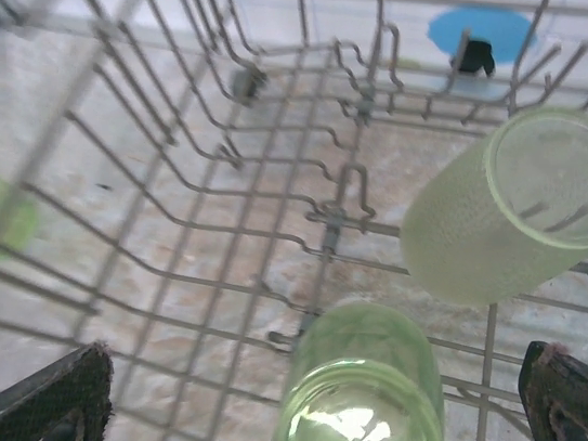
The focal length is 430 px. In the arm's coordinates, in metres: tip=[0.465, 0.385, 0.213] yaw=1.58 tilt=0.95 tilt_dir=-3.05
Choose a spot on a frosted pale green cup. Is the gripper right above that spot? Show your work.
Frosted pale green cup: at (362, 406)
Going straight down, the gripper lands at: (337, 395)
Gap right in the image ≈ 0.009 m
Gap up in the image ≈ -0.004 m
Image right, in the arm's axes = (cos(yaw), sin(yaw)) = (cos(1.58), sin(1.58)) = (-0.009, 1.000)
Image up, in the arm's axes = (-sin(yaw), cos(yaw)) = (-1.000, -0.009)
Move = gap right × image right + gap up × image up = 0.009 × (-0.009, 1.000) + (-0.004) × (-1.000, -0.009) = (0.004, 0.009) m
New position = tip + move = (0.465, 0.385) + (0.004, 0.009) = (0.469, 0.394) m
Distance to move = √(0.004² + 0.009²) = 0.010 m
Lined up (within 0.02 m)? 0.010 < 0.02, so yes
